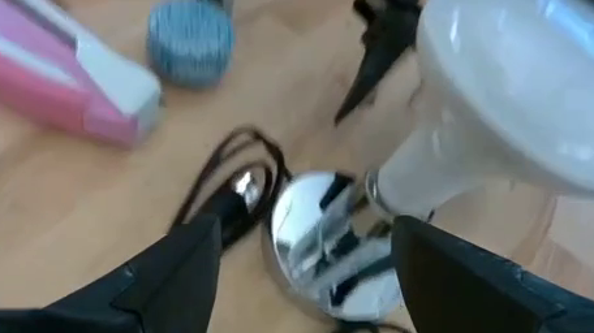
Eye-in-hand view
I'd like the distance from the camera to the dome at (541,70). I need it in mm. Close to 138 mm.
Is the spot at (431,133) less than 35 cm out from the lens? Yes.
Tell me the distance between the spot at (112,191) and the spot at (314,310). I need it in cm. They're about 13.8 cm apart.
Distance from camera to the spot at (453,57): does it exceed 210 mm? No.
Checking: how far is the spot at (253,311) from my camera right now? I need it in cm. Its depth is about 24.1 cm.
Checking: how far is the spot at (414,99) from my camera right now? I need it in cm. Roughly 39.5 cm.
